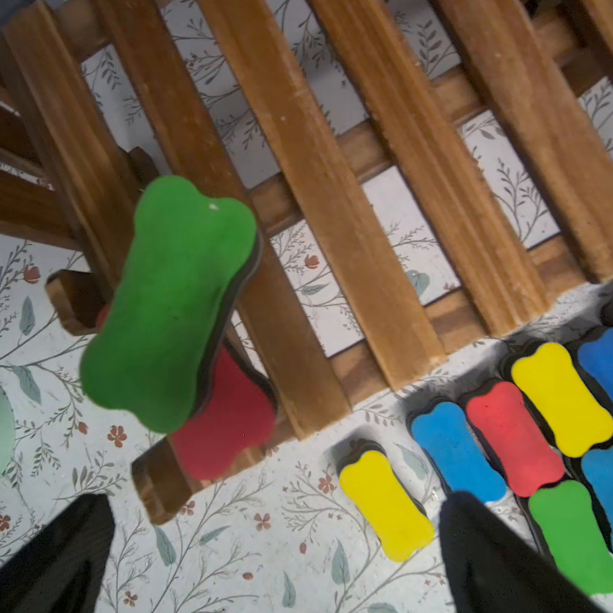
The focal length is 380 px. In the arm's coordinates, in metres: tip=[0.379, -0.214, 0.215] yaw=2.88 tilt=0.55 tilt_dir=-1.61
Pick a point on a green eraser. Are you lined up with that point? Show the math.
Green eraser: pixel (168, 307)
Where the gripper would land: (289, 442)
Gap right in the image ≈ -0.031 m
Gap up in the image ≈ 0.049 m
Image right, in the arm's axes = (cos(yaw), sin(yaw)) = (cos(2.88), sin(2.88)) = (-0.966, 0.259)
Image up, in the arm's axes = (-sin(yaw), cos(yaw)) = (-0.259, -0.966)
Move = gap right × image right + gap up × image up = -0.031 × (-0.966, 0.259) + 0.049 × (-0.259, -0.966) = (0.017, -0.055) m
New position = tip + move = (0.379, -0.214) + (0.017, -0.055) = (0.396, -0.269) m
Length of the move = √(0.017² + (-0.055)²) = 0.058 m
Lined up (within 0.02 m)? 0.058 ≥ 0.02, so no
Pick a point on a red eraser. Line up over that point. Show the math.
Red eraser: pixel (228, 421)
Where the gripper would land: (289, 442)
Gap right in the image ≈ -0.018 m
Gap up in the image ≈ 0.013 m
Image right, in the arm's axes = (cos(yaw), sin(yaw)) = (cos(2.88), sin(2.88)) = (-0.966, 0.259)
Image up, in the arm's axes = (-sin(yaw), cos(yaw)) = (-0.259, -0.966)
Move = gap right × image right + gap up × image up = -0.018 × (-0.966, 0.259) + 0.013 × (-0.259, -0.966) = (0.014, -0.017) m
New position = tip + move = (0.379, -0.214) + (0.014, -0.017) = (0.393, -0.231) m
Length of the move = √(0.014² + (-0.017)²) = 0.022 m
Lined up before moving (within 0.02 m)? 0.022 ≥ 0.02, so no
